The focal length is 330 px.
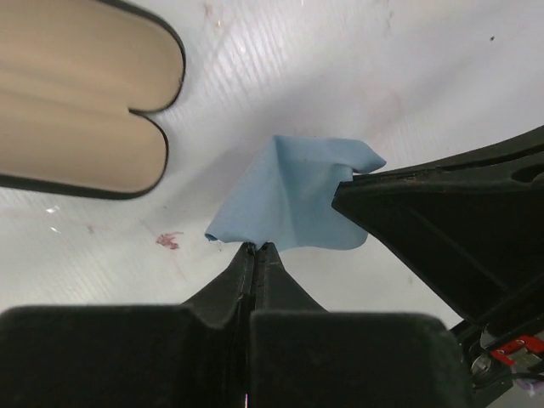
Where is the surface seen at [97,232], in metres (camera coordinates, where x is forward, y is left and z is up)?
(0.215, 0.115, -0.016)

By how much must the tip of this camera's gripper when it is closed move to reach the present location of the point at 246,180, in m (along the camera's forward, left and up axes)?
(0.002, 0.006, 0.031)

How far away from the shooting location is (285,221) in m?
0.158

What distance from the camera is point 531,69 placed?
30.2cm

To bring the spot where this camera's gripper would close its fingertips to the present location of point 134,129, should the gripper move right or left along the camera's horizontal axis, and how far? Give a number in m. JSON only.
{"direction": "left", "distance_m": 0.077}

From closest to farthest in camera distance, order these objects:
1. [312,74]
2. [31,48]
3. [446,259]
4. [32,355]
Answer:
[32,355], [446,259], [31,48], [312,74]

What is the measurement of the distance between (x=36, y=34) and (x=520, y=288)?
0.259 m

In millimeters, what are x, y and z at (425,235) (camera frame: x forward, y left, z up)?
(138, -63, -11)

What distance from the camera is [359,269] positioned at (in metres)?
0.292

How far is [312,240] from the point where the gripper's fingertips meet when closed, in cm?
3.1

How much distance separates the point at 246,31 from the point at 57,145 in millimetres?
133

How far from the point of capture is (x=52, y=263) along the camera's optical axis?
0.210 metres

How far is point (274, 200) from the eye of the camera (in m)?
0.150

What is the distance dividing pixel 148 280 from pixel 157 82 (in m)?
0.132

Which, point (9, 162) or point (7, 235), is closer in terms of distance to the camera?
point (9, 162)

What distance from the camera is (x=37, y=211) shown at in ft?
0.659

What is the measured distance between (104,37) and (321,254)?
21.2 centimetres

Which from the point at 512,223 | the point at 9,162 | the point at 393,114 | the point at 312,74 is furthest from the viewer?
the point at 393,114

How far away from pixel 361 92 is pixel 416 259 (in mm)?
154

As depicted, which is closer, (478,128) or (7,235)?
(7,235)

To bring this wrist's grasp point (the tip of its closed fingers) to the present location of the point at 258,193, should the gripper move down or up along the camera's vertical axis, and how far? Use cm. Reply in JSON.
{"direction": "up", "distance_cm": 2.5}

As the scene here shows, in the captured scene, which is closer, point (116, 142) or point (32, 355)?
point (32, 355)

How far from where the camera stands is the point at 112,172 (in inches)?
7.35

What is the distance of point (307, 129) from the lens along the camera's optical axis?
0.245 meters

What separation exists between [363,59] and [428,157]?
10.4cm

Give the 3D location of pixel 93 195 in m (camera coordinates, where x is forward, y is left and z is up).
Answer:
(0.168, 0.092, 0.006)

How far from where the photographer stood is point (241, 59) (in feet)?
0.718
